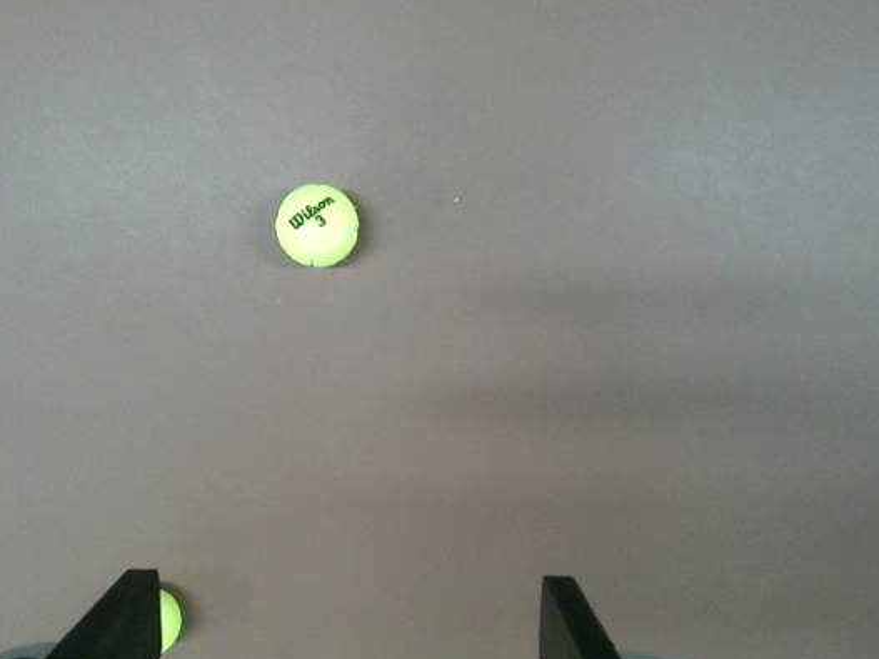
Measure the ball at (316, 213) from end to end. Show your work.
Actual size ≈ 6.6 cm
Endpoints: (316, 184), (316, 266)
Size in the image = 266 - 184 = 82 px
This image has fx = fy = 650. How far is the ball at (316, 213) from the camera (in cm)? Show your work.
Distance from the camera = focal length · actual size / size in the image = 650 · 6.6 / 82 = 52.3 cm
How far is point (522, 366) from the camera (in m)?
0.60
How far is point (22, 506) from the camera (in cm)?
63.7
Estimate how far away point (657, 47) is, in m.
0.55
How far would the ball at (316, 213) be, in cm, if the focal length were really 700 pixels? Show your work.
Distance from the camera = focal length · actual size / size in the image = 700 · 6.6 / 82 = 56.3 cm
